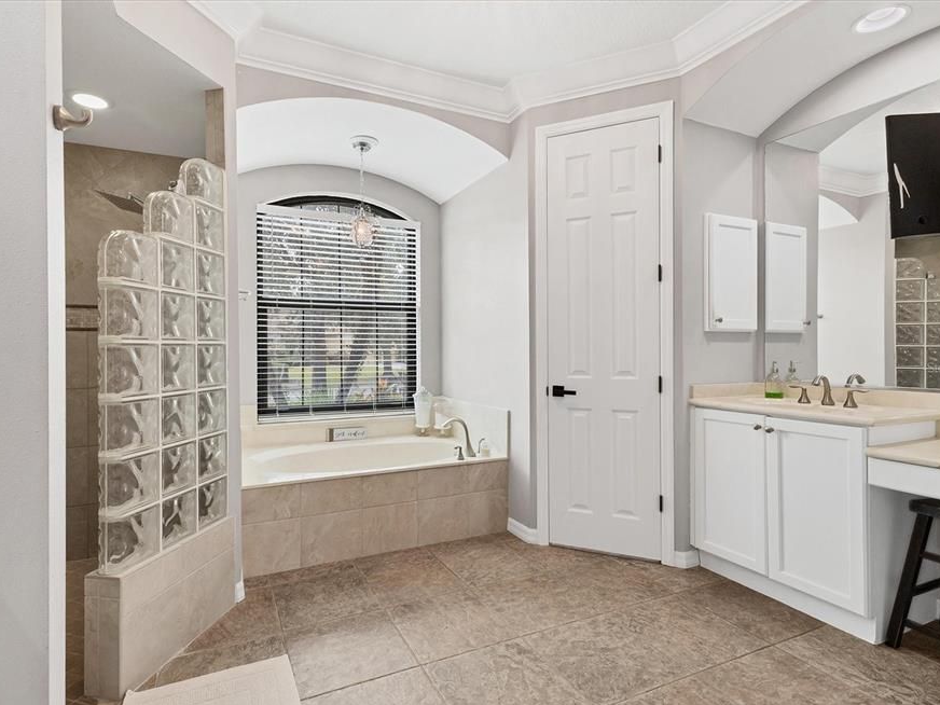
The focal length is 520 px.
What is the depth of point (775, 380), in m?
2.771
